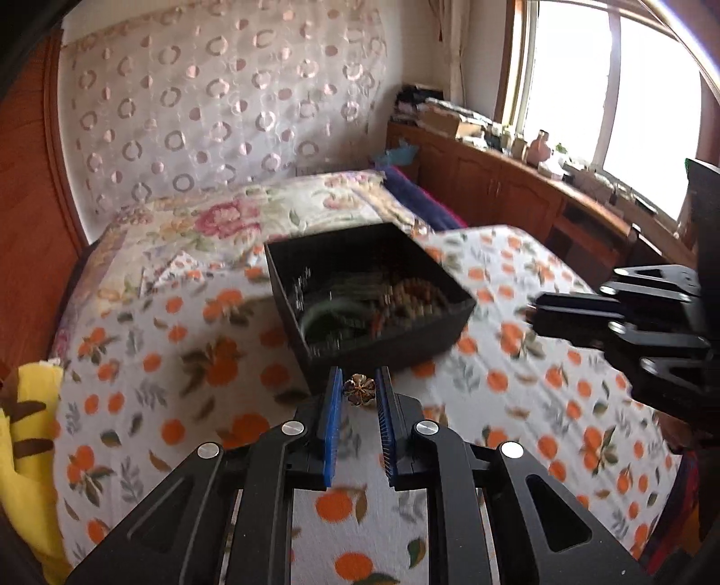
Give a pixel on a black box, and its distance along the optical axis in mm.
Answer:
[383,356], 177 mm

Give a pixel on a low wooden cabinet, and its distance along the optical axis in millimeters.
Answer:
(495,180), 1272 millimeters

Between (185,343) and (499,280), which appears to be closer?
(185,343)

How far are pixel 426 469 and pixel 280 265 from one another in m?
0.21

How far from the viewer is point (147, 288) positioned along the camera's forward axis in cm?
61.4

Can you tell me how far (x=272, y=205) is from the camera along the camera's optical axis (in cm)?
100.8

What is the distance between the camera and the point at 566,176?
3.604ft

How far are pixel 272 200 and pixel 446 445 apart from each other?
1.15 m

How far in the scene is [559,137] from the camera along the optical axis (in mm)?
1076

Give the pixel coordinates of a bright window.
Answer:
(608, 90)

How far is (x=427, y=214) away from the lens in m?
1.05

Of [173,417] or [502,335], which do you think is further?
[502,335]

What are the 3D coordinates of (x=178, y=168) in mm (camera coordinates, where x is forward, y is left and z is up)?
(1424, 1238, 943)

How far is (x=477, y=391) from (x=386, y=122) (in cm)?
228.4

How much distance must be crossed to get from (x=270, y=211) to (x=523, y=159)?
145.5 centimetres

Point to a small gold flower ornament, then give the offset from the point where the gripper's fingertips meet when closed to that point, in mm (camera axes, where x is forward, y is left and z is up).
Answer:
(359, 389), offset (-16, 0, -1)

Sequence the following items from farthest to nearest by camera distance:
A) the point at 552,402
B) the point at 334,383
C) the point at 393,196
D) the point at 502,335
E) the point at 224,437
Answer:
the point at 393,196 → the point at 502,335 → the point at 552,402 → the point at 224,437 → the point at 334,383

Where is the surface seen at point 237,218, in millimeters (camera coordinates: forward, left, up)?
(933, 460, 330)

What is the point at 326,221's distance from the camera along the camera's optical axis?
3.061 feet

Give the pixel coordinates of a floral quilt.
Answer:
(234,212)

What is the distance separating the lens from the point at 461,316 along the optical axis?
19.2 centimetres

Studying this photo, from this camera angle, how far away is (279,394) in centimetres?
18.9

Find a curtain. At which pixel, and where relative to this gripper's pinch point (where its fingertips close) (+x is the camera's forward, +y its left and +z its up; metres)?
(216, 104), offset (1.133, 0.932, 1.351)
